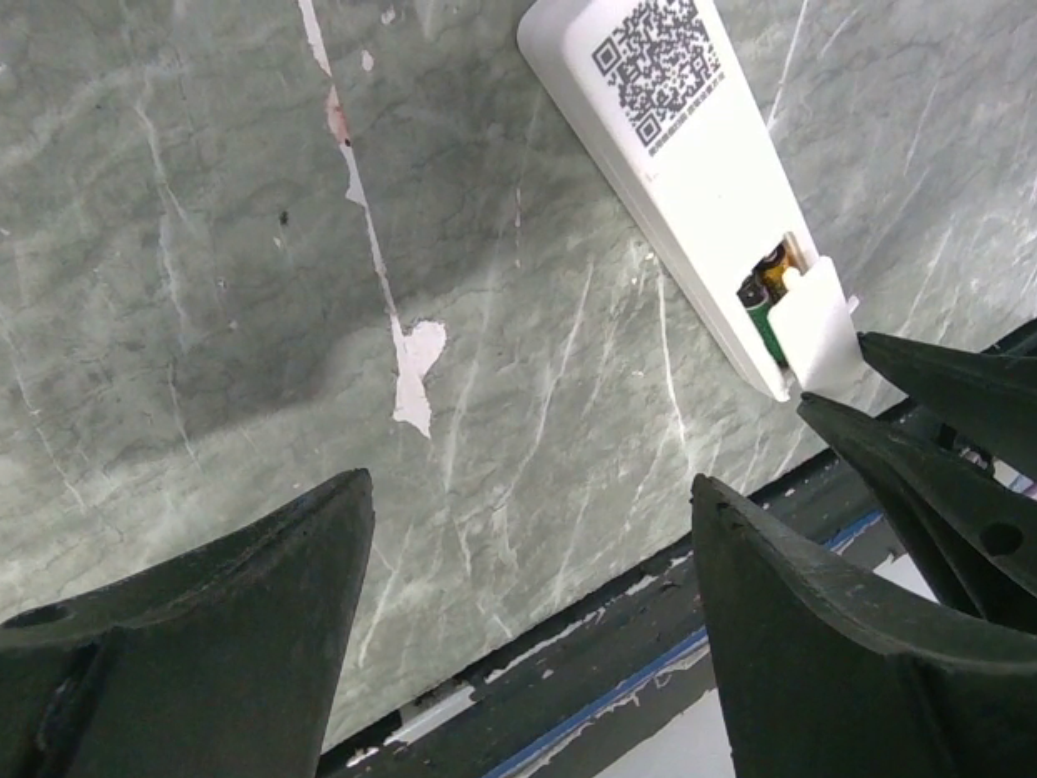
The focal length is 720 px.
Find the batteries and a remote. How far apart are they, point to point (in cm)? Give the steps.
Batteries: pixel (761, 295), depth ≈ 20.8 cm
Remote: pixel (671, 150), depth ≈ 16.2 cm
Difference across the image ≈ 4.2 cm
Depth difference = 20.8 − 16.2 = 4.6 cm
Distance = √(difference across the image² + depth difference²) = √(4.2² + 4.6²) = 6.2 cm
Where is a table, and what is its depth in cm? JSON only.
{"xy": [105, 250], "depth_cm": 12.9}
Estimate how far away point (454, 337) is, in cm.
18.0
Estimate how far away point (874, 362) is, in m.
0.223
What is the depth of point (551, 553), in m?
0.246
